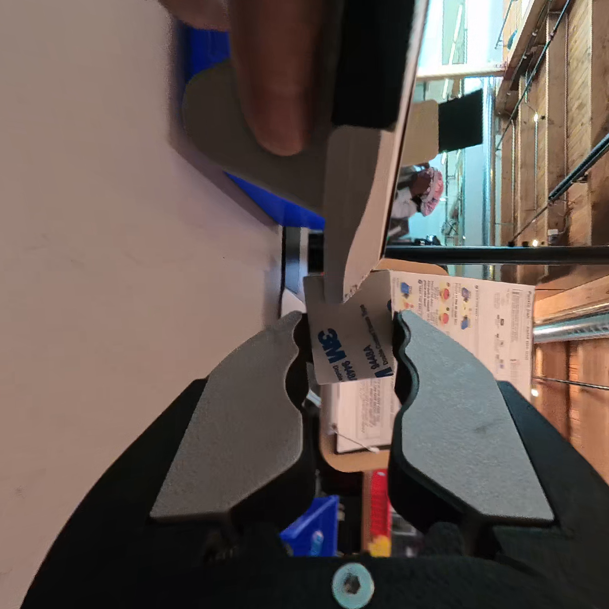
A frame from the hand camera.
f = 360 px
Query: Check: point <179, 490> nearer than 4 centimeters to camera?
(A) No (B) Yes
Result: A
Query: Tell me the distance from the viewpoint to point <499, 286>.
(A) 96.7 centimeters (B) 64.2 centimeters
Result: B
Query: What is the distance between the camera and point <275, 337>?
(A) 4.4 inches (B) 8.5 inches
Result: A
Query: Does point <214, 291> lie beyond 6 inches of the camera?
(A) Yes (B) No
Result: A
